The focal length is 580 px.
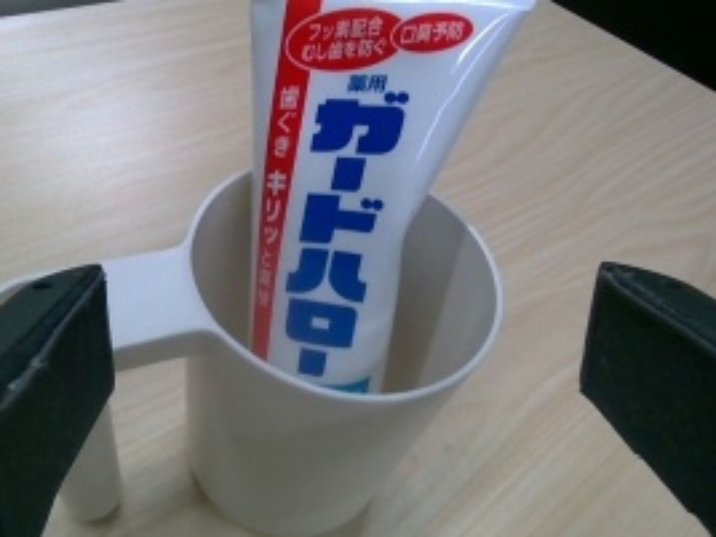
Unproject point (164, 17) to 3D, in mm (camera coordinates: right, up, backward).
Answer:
(-133, 172, -381)

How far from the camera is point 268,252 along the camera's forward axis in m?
0.14

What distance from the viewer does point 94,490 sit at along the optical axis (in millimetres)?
157

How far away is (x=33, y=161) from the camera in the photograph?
0.871 ft

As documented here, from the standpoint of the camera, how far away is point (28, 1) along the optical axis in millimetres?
1254

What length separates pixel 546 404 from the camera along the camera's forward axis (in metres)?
0.25

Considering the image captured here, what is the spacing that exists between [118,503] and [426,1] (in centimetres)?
16.6

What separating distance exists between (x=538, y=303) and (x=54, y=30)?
32.5 centimetres

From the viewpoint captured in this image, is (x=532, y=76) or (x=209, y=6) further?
(x=532, y=76)

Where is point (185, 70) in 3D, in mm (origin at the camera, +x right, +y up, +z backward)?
(-106, 122, -344)

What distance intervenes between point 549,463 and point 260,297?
14.3cm

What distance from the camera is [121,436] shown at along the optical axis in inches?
7.56

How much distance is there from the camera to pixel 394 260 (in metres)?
0.14

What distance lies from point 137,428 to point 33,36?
0.27m

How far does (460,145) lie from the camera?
35.7cm

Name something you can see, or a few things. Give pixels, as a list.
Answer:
- white cup (324, 388)

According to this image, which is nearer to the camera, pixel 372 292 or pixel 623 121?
pixel 372 292

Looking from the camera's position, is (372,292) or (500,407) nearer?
(372,292)
